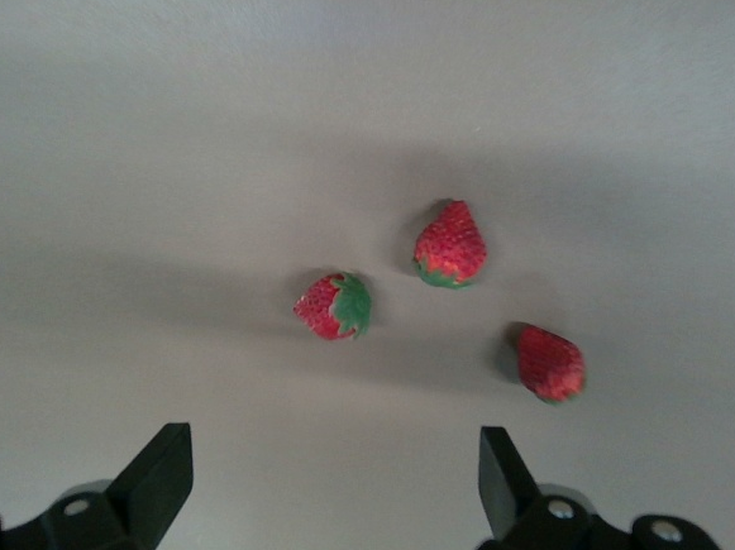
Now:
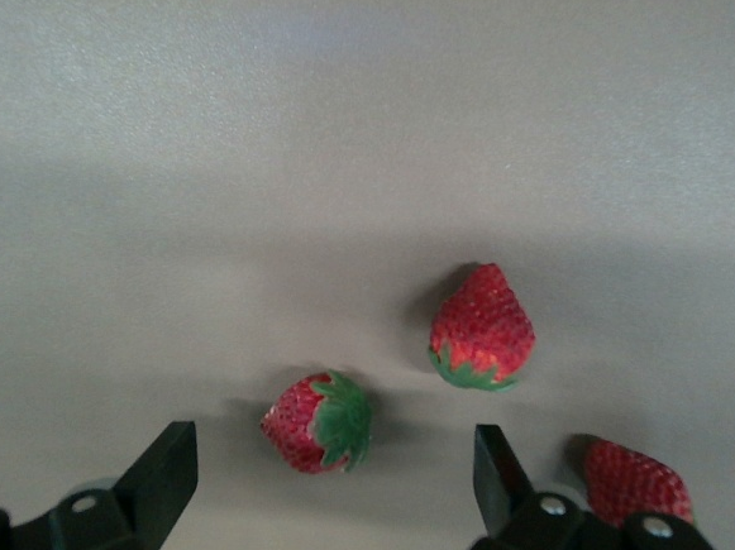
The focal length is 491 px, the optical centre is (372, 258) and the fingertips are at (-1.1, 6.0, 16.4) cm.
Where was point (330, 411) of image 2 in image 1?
[344, 299]
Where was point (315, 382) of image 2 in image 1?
[333, 279]
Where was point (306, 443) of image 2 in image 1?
[327, 319]
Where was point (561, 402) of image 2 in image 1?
[503, 298]
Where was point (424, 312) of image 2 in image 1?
[410, 232]
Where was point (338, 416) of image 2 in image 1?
[349, 303]
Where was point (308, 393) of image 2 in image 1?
[328, 287]
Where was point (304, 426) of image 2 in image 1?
[326, 308]
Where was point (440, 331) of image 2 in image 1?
[421, 248]
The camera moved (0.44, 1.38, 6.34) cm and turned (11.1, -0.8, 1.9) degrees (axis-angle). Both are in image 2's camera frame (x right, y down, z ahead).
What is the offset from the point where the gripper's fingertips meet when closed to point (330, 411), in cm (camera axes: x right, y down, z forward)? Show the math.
Match in image 1: (344, 299)
Lens distortion: small
Without the rotation = (344, 299) rotated by (-11.1, 0.8, -1.9) degrees = (353, 398)
Parallax in x = 353 − 330 = 23 px
Pixels from centre = 353 − 372 = -19 px
Depth = (focal length × move right − pixels from centre × move ahead) / parallax = (491 × 0.44 − (-19) × 6.34) / 23 = (216.04 − (-120.46)) / 23 = 336.5 / 23 = 14.6 cm
Right of the camera = (x − centre x) × depth / focal length = (330 − 372) × 14.6 / 491 = -1.2 cm
Down from the camera = (y − centre y) × depth / focal length = (411 − 258) × 14.6 / 491 = 4.5 cm
From the fingertips = (right, down, depth) − fingertips = (-1.2, 4.5, 14.6) − (-1.1, 6.0, 16.4) = (-0.1, -1.5, -1.8) cm
Between the fingers? maybe
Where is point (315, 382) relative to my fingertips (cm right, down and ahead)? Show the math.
Match in image 1: (333, 279)
Lens distortion: small
Without the rotation = (333, 279) rotated by (-11.1, 0.8, -1.9) degrees = (341, 377)
Parallax in x = 341 − 315 = 26 px
Pixels from centre = 341 − 372 = -31 px
Depth = (focal length × move right − pixels from centre × move ahead) / parallax = (491 × 0.44 − (-31) × 6.34) / 26 = (216.04 − (-196.54)) / 26 = 412.58 / 26 = 15.9 cm
Right of the camera = (x − centre x) × depth / focal length = (315 − 372) × 15.9 / 491 = -1.8 cm
Down from the camera = (y − centre y) × depth / focal length = (382 − 258) × 15.9 / 491 = 4.0 cm
From the fingertips = (right, down, depth) − fingertips = (-1.8, 4.0, 15.9) − (-1.1, 6.0, 16.4) = (-0.7, -2.0, -0.5) cm
Between the fingers? no
